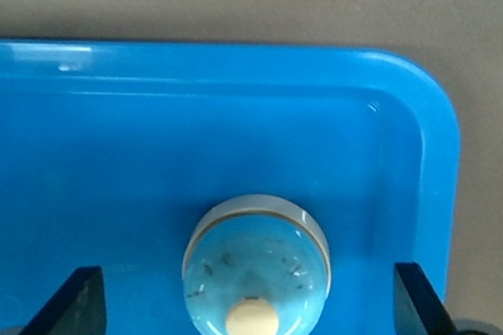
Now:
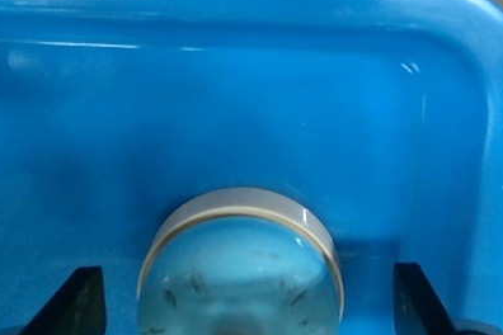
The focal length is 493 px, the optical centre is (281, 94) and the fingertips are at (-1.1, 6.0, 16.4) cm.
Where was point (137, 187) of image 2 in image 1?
[180, 194]
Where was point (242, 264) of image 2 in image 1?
[256, 247]
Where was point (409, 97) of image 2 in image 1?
[372, 128]
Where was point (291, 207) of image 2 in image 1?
[290, 208]
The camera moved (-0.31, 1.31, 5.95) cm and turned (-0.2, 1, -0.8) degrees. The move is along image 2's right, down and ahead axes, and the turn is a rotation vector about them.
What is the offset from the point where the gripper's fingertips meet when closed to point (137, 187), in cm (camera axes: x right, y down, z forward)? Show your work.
Match in image 1: (180, 194)
Lens distortion: small
Corrected for the turn = (180, 194) rotated by (0.2, -1, 0.8) degrees = (170, 191)
Shift in x = 170 - 137 = 33 px
Pixels from centre = 170 - 281 = -111 px
Depth = (focal length * move right - pixels from centre * move ahead) / shift = (493 * (-0.31) - (-111) * 5.95) / 33 = (-152.83 - (-660.45)) / 33 = 507.62 / 33 = 15.4 cm
Right of the camera = (x - centre x) * depth / focal length = (137 - 281) * 15.4 / 493 = -4.5 cm
Down from the camera = (y - centre y) * depth / focal length = (187 - 94) * 15.4 / 493 = 2.9 cm
Offset = (right, down, depth) - fingertips = (-4.5, 2.9, 15.4) - (-1.1, 6.0, 16.4) = (-3.4, -3.1, -1.0) cm
Between the fingers? no
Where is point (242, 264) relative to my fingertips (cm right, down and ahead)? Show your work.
Match in image 1: (256, 247)
Lens distortion: small
Corrected for the turn = (256, 247) rotated by (0.2, -1, 0.8) degrees = (245, 245)
Shift in y = 245 - 264 = -19 px
Pixels from centre = 245 - 94 = 151 px
Depth = (focal length * move down - pixels from centre * move ahead) / shift = (493 * 1.31 - 151 * 5.95) / (-19) = (645.83 - 898.45) / (-19) = -252.62 / (-19) = 13.3 cm
Right of the camera = (x - centre x) * depth / focal length = (242 - 281) * 13.3 / 493 = -1.1 cm
Down from the camera = (y - centre y) * depth / focal length = (264 - 94) * 13.3 / 493 = 4.6 cm
Offset = (right, down, depth) - fingertips = (-1.1, 4.6, 13.3) - (-1.1, 6.0, 16.4) = (0.0, -1.4, -3.1) cm
Between the fingers? maybe
